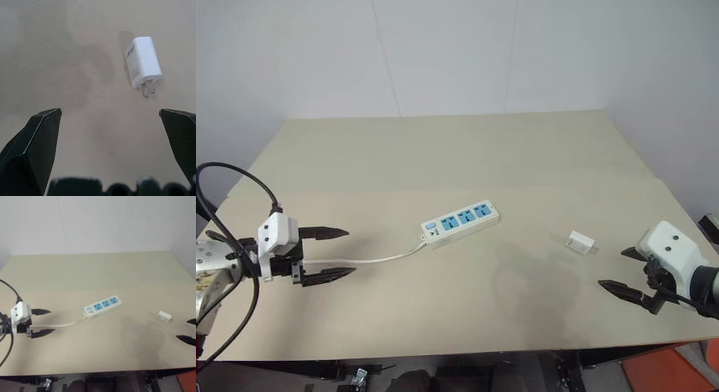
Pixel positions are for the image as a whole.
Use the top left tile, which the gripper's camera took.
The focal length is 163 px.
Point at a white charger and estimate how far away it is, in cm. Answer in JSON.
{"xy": [144, 61], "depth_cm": 16.4}
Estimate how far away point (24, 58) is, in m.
0.181
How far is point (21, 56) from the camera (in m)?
0.181
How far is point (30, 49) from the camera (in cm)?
18.4
